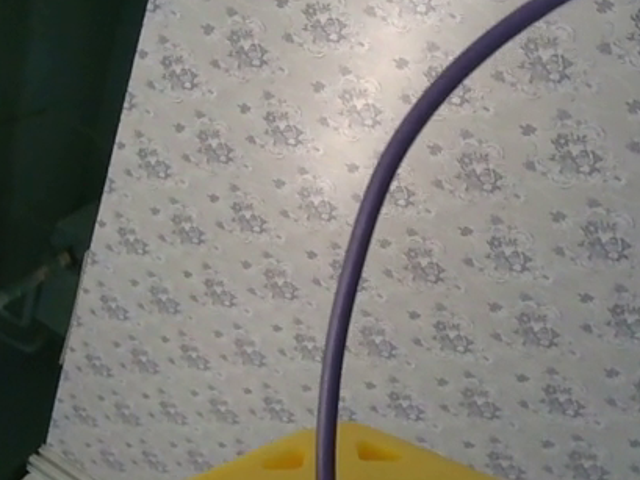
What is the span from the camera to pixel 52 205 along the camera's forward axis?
3664mm

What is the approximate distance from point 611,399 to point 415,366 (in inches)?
7.92

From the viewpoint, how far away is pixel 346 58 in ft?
1.884

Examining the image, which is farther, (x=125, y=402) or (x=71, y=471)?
(x=71, y=471)

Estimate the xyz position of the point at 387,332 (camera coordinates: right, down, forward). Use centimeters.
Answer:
(7.5, 10.2, 68.2)

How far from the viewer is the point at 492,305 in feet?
2.042

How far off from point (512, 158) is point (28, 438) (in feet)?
12.621

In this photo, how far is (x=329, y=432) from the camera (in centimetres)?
8.0

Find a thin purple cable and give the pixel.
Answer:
(352,271)

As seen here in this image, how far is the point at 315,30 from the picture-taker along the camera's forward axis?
57.4 centimetres

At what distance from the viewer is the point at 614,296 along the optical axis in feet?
1.878

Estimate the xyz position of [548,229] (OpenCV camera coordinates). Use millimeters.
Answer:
(214, -10, 570)

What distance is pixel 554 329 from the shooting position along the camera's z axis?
1.995 ft

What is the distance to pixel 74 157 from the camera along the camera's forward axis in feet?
11.906

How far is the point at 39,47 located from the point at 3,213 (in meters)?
0.957

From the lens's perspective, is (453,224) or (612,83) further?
(453,224)

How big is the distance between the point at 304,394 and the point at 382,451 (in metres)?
0.699

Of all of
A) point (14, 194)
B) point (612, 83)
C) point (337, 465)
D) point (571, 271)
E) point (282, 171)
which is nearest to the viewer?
point (337, 465)
